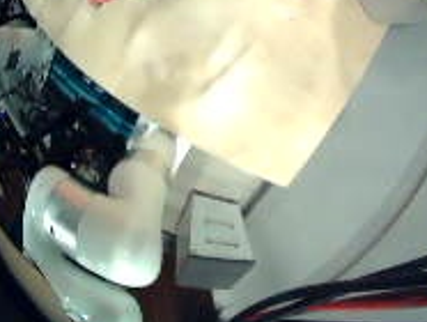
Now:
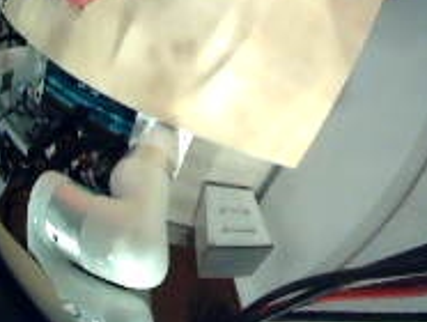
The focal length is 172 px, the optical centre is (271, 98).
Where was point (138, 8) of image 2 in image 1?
[154, 15]
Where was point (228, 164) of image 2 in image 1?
[217, 176]
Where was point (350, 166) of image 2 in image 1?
[339, 190]
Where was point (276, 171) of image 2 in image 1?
[265, 188]
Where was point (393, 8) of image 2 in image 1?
[394, 42]
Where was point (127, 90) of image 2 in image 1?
[132, 93]
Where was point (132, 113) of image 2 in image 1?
[133, 115]
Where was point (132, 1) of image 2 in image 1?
[148, 7]
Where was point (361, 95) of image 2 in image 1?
[356, 121]
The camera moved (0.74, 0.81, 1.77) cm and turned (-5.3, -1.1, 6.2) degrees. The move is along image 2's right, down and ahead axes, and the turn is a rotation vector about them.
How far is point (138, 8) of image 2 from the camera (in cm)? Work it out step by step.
Same point in image 1: (154, 15)
Lens distortion: too large to triangulate
Depth by eye: about 24.8 cm
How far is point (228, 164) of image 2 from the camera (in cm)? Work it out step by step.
Same point in image 1: (217, 176)
Lens distortion: too large to triangulate
Depth by eye: about 123.6 cm
